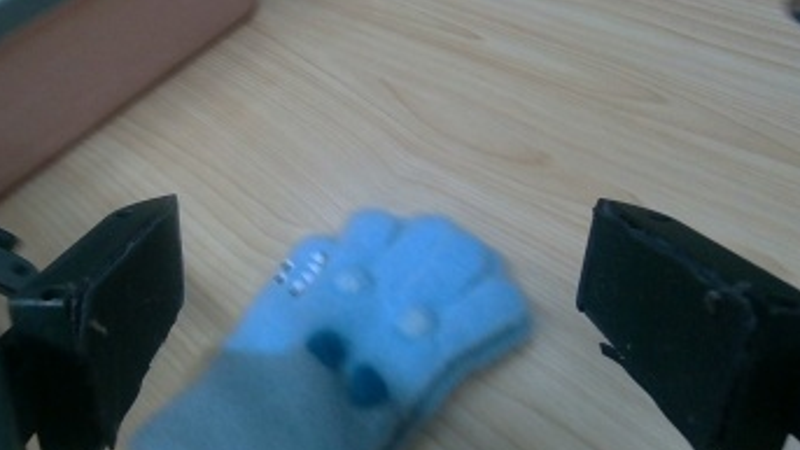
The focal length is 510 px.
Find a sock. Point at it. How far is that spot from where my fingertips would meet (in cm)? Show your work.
Where the fingertips would meet: at (370, 232), depth ≈ 11.2 cm
Sock: at (388, 311), depth ≈ 18.3 cm
Ahead = object depth - fingertip depth = 18.3 - 11.2 = 7.1 cm
Right of the fingertips ≈ 1.2 cm
Down from the fingertips ≈ 3.3 cm
Total distance = √(ahead² + right² + down²) = √(7.1² + 1.2² + 3.3²) = 7.9 cm
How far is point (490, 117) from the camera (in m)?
0.250
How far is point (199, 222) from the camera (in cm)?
24.3
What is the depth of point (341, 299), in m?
0.186
